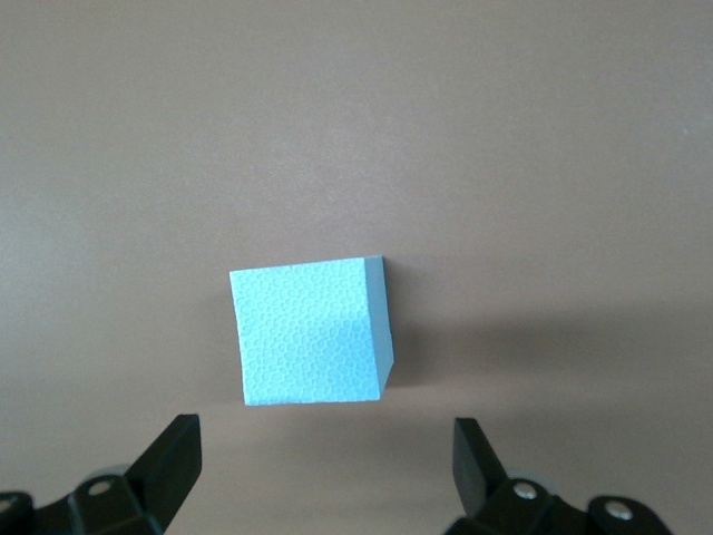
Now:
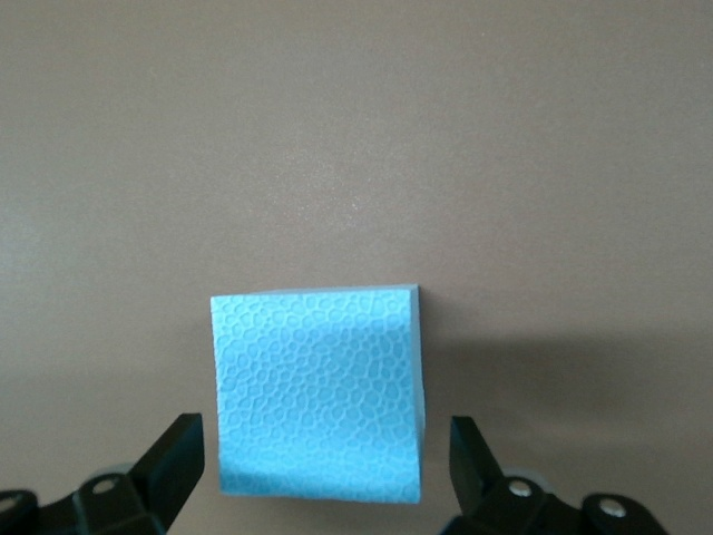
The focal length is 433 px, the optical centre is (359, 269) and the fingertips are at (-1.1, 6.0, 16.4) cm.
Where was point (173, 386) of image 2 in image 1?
[201, 346]
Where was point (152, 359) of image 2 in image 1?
[184, 326]
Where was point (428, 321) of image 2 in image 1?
[391, 283]
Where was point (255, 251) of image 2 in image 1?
[257, 238]
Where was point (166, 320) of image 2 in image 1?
[193, 294]
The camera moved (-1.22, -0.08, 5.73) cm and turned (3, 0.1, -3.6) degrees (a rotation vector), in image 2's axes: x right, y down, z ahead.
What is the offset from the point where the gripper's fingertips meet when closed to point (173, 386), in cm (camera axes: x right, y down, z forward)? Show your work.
In image 1: (201, 346)
Lens distortion: small
Without the rotation = (201, 346) rotated by (-3, -0.1, 3.6) degrees = (193, 359)
Disparity in y = 359 − 386 = -27 px
Pixels from centre = 359 − 269 = 90 px
Depth = (focal length × move down − pixels from centre × move ahead) ÷ disparity = (433 × (-0.08) − 90 × 5.73) ÷ (-27) = (-34.64 − 515.7) ÷ (-27) = -550.34 ÷ (-27) = 20.4 cm
Right of the camera ≈ -8.9 cm
Down from the camera ≈ 5.6 cm
Offset = (right, down, depth) − fingertips = (-8.9, 5.6, 20.4) − (-1.1, 6.0, 16.4) = (-7.8, -0.4, 4.0) cm
Is that point where the fingertips would close? no
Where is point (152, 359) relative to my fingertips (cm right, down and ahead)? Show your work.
In image 1: (184, 326)
Lens distortion: small
Without the rotation = (184, 326) rotated by (-3, -0.1, 3.6) degrees = (178, 338)
Disparity in x = 178 − 152 = 26 px
Pixels from centre = 178 − 359 = -181 px
Depth = (focal length × move right − pixels from centre × move ahead) ÷ disparity = (433 × (-1.22) − (-181) × 5.73) ÷ 26 = (-528.26 − (-1037.13)) ÷ 26 = 508.87 ÷ 26 = 19.6 cm
Right of the camera = (x − centre x) × depth ÷ focal length = (152 − 359) × 19.6 ÷ 433 = -9.4 cm
Down from the camera = (y − centre y) × depth ÷ focal length = (359 − 269) × 19.6 ÷ 433 = 4.1 cm
Offset = (right, down, depth) − fingertips = (-9.4, 4.1, 19.6) − (-1.1, 6.0, 16.4) = (-8.3, -1.9, 3.2) cm
Is that point where the fingertips would close? no
